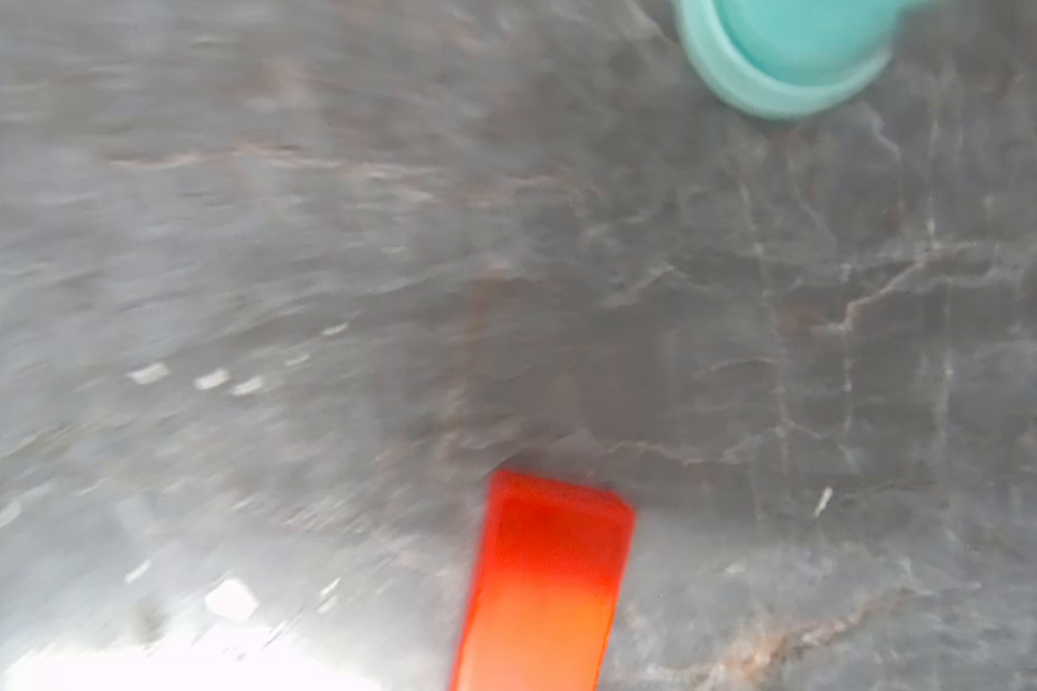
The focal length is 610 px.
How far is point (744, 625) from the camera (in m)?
0.141
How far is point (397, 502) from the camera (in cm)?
13.5
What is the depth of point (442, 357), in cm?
13.1
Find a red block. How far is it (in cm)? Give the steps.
Position in the image: (555, 546)
Endpoints: (466, 619), (604, 646)
Apparent size = √((604 - 466)² + (646 - 619)²) = 141 px
Actual size ≈ 2.9 cm
Distance = focal length · actual size / apparent size = 610 · 2.9 / 141 = 12.5 cm
